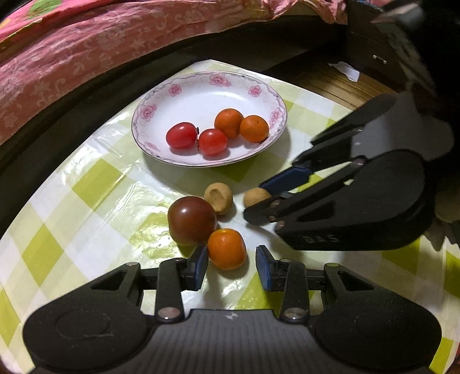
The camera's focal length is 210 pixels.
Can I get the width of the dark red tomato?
0.039 m
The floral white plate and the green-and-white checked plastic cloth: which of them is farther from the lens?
The floral white plate
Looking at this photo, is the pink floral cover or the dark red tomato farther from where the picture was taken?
The pink floral cover
